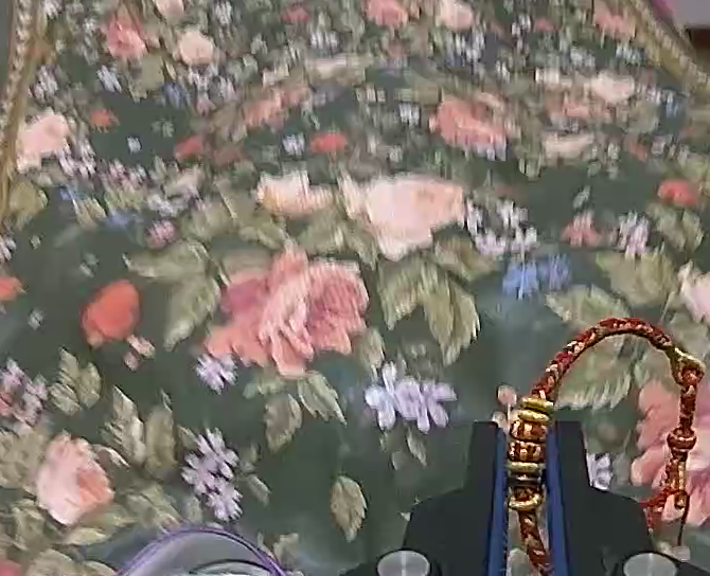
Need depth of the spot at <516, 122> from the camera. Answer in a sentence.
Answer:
Its depth is about 426 mm.
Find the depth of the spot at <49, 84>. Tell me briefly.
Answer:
Maybe 505 mm.
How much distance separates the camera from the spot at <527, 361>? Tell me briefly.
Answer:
Close to 221 mm.
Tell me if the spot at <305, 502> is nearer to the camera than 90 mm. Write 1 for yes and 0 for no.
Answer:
0
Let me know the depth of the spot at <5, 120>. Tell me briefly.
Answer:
505 mm from the camera.
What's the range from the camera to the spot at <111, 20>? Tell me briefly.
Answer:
557 mm.
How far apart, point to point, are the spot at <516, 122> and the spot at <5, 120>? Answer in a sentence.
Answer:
They're about 434 mm apart.
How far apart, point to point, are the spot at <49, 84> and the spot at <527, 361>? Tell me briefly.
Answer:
Estimated: 481 mm.
